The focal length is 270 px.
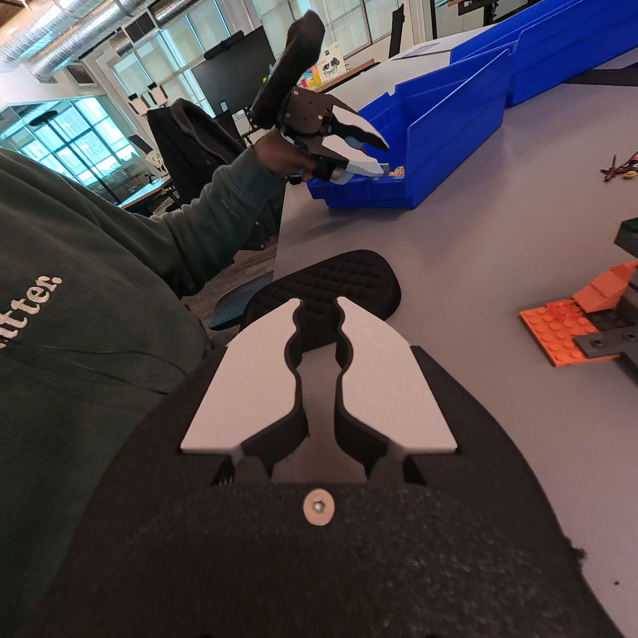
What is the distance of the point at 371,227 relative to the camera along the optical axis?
39.0 centimetres

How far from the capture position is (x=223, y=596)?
0.130 feet

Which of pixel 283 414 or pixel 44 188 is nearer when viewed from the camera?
pixel 283 414

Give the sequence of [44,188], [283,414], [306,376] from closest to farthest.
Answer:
[283,414] → [306,376] → [44,188]

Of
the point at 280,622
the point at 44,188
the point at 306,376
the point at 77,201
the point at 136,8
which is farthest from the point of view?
the point at 136,8

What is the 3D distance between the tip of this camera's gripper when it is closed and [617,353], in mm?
179

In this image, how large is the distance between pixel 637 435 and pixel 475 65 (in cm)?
56.1

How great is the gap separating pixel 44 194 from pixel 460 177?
0.490 meters

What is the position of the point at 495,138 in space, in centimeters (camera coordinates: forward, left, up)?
(43.2, -28.5, 29.2)

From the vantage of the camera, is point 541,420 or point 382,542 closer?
point 382,542

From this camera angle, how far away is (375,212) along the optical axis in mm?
415

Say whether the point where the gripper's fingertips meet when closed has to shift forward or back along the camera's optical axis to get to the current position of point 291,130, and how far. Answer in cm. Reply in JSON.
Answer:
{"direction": "forward", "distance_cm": 18.6}

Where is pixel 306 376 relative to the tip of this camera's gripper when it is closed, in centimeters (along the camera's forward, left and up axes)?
(10.1, 1.2, -6.1)

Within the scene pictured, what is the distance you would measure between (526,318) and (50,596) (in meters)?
0.253

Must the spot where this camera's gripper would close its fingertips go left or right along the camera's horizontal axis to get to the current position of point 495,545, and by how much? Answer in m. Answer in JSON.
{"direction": "right", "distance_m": 0.029}

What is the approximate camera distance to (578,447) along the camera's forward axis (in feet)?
0.460

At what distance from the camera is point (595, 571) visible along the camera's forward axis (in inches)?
4.41

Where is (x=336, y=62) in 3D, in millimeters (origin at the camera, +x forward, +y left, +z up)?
(2407, -154, 2306)

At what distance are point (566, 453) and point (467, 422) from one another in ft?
0.409

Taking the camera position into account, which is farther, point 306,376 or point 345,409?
point 306,376

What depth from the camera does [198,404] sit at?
73 mm

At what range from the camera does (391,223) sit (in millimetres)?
373

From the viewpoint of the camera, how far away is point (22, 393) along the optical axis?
16.2 centimetres

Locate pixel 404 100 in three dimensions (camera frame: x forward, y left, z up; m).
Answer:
(0.536, -0.171, 0.438)

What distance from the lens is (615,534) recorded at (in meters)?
0.116

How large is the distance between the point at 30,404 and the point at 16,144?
277.23 inches

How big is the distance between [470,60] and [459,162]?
18.1cm
